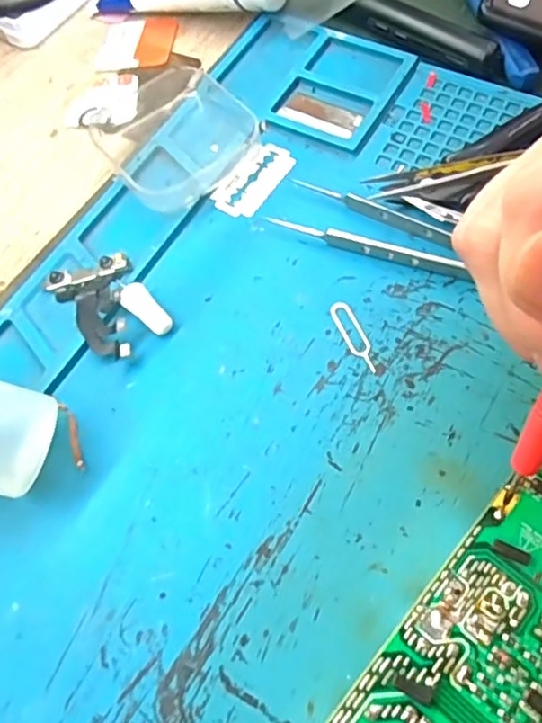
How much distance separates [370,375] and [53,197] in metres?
0.173

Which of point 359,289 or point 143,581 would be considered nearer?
point 143,581

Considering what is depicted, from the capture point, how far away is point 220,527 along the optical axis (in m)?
0.222

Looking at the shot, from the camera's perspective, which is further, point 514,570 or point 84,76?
point 84,76

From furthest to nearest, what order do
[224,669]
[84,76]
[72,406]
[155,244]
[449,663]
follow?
[84,76], [155,244], [72,406], [224,669], [449,663]

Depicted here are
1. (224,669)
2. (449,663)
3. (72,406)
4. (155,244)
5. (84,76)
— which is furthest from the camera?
(84,76)

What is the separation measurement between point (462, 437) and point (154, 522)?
110 millimetres

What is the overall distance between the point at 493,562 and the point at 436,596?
0.019 metres

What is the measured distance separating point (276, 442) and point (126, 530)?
58 millimetres

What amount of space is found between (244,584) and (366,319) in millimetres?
105

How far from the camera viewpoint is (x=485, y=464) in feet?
0.711

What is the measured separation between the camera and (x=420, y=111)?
29.4cm

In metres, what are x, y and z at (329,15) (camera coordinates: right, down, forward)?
(0.030, -0.179, 0.323)

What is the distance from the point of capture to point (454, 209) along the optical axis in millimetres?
258

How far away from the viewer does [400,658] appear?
0.577ft

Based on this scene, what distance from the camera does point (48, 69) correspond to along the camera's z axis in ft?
1.134

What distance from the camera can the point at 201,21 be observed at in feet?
1.130

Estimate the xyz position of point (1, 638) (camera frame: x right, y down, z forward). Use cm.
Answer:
(-8.4, 8.6, 21.5)

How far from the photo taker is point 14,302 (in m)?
0.269

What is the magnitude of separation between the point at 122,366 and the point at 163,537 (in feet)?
0.222

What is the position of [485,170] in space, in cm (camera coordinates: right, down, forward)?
(9.0, -8.0, 25.8)

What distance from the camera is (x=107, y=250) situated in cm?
27.5

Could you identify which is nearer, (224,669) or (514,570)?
(514,570)
